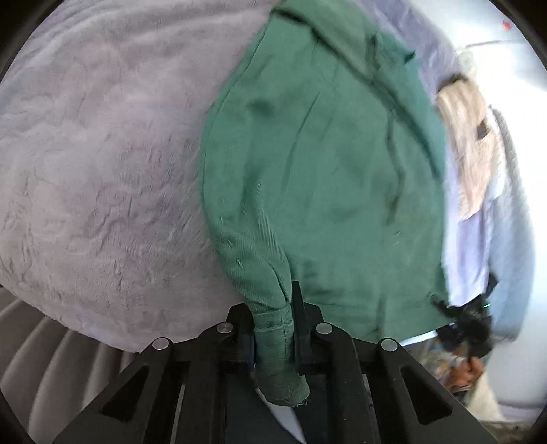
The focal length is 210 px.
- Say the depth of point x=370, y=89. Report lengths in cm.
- 19.1 centimetres
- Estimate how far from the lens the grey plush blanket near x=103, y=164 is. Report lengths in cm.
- 9.4 centimetres
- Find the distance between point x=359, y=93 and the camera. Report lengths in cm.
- 18.3 centimetres
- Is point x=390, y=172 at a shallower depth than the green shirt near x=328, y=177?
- No
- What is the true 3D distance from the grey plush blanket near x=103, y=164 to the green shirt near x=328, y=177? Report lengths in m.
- 0.168 metres
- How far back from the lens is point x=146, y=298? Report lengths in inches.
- 4.4 inches
